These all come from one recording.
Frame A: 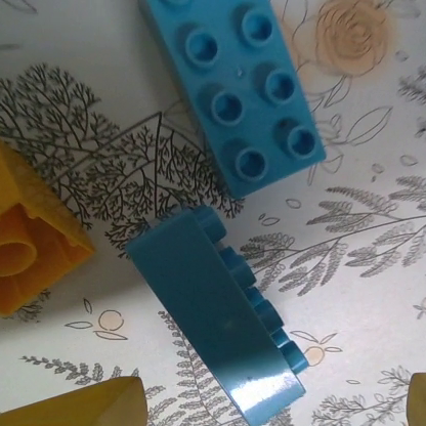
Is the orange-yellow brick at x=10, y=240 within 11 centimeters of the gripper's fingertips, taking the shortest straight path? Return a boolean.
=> True
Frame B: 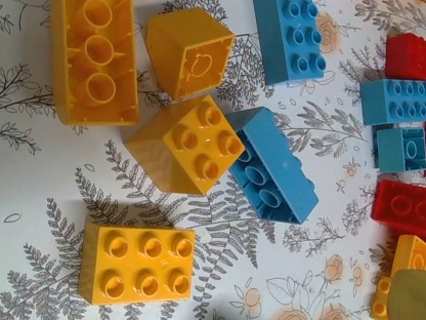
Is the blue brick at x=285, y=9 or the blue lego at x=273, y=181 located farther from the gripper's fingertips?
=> blue brick
